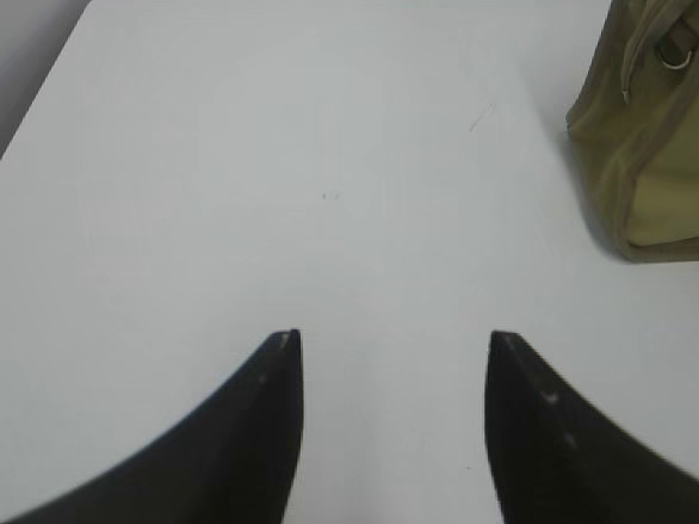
<question>How much must you move, and which ways, to put your fingers on the bag @ [680, 108]? In m, please. Leave out the unit. Count right and down and forward as positive.</question>
<answer>(0.167, -0.010, 0.239)</answer>
